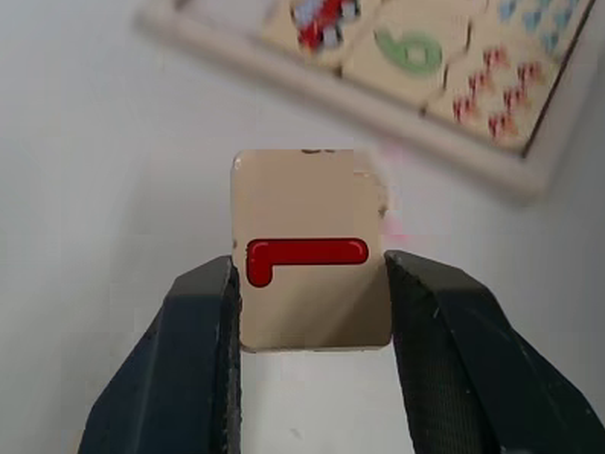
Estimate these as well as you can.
depth from camera for the surface at (x=288, y=102) Answer: 17.0 centimeters
Give an estimate of the distance between the surface at (x=140, y=223) and the surface at (x=288, y=102). Answer: 5.4 centimeters
For my depth test, please say which of the surface at (x=250, y=86) and the surface at (x=118, y=389) is the farther object. Answer: the surface at (x=250, y=86)
Quick one: depth of the surface at (x=294, y=345)? Answer: 9.9 centimeters
How far back from the lens is the surface at (x=460, y=282)? Answer: 8.4 centimeters
What's the 3D distance the surface at (x=250, y=86) to the surface at (x=118, y=389)? Answer: 12.0 centimeters
I'm trying to tell which is farther from the camera, the surface at (x=140, y=223) or the surface at (x=104, y=25). Answer: the surface at (x=104, y=25)
